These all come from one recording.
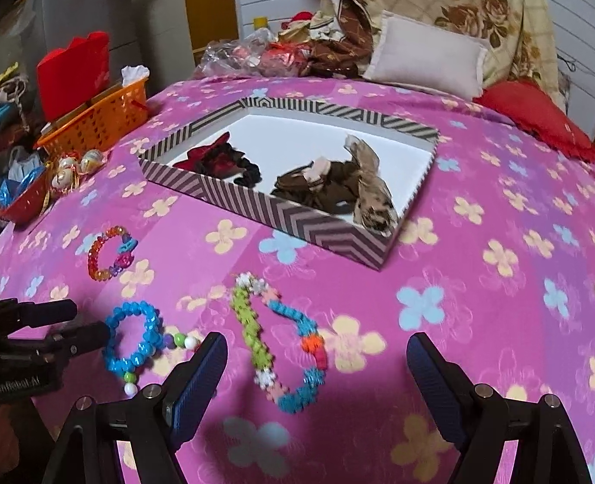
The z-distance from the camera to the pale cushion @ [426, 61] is 26 inches.
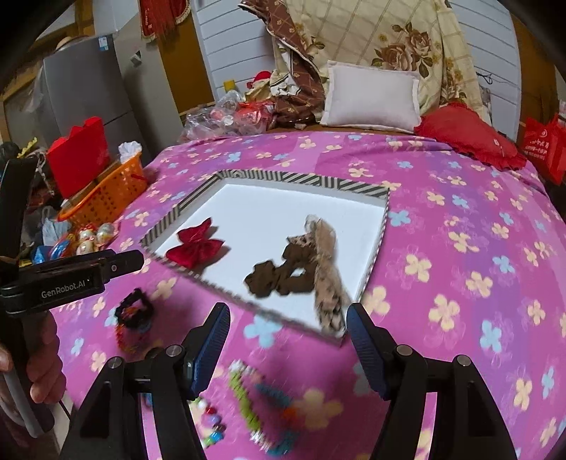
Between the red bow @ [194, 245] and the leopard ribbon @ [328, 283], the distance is 7 inches.
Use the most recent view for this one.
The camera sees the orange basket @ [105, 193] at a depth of 17 inches.
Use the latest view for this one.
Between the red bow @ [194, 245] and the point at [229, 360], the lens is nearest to the point at [229, 360].
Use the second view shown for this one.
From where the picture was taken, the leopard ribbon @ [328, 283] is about 7 inches away.
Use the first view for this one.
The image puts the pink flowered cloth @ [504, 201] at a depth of 9 inches.
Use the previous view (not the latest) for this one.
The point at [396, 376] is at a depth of 5 inches.
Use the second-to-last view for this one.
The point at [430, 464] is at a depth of 4 inches.
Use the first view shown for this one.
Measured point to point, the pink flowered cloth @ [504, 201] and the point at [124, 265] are 16 inches apart.
